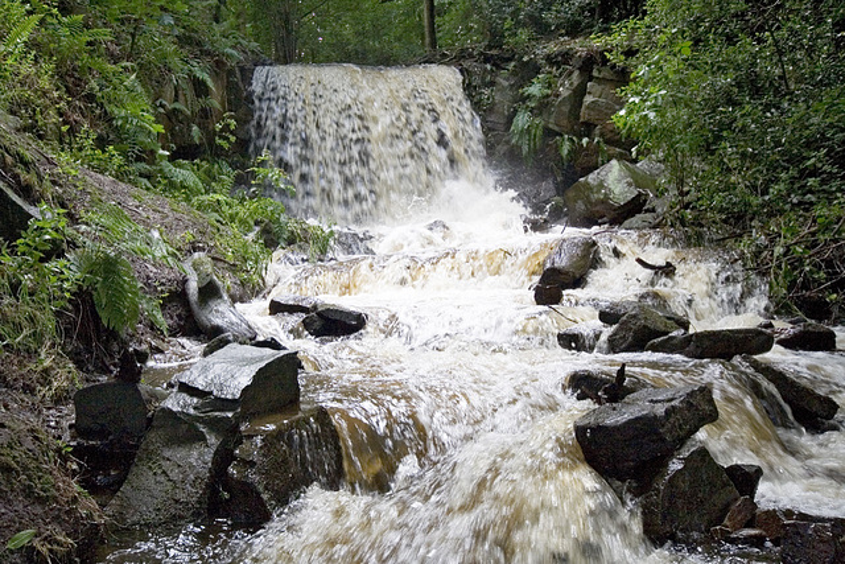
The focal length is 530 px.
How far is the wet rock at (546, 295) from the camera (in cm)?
647.7
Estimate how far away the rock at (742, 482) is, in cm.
285.2
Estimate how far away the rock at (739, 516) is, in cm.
262.1
